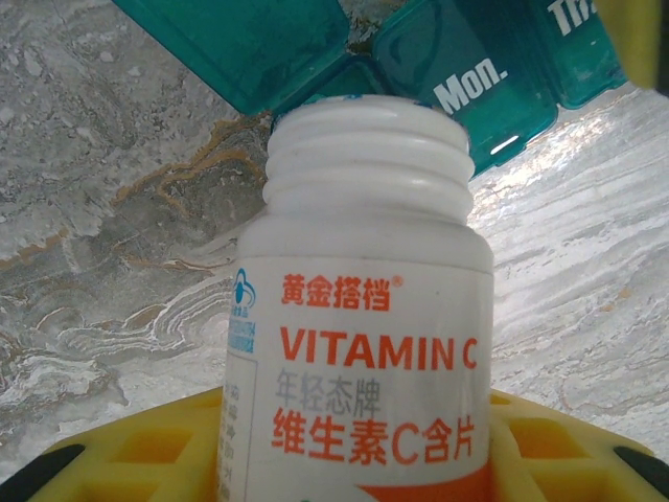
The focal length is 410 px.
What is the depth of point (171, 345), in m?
0.143
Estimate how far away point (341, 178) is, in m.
0.061
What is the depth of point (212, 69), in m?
0.073
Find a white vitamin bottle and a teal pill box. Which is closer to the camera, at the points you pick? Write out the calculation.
White vitamin bottle: pixel (361, 315), depth ≈ 5.5 cm
Teal pill box: pixel (450, 63), depth ≈ 8.5 cm
Comparison: 5.5 < 8.5
Closer: white vitamin bottle
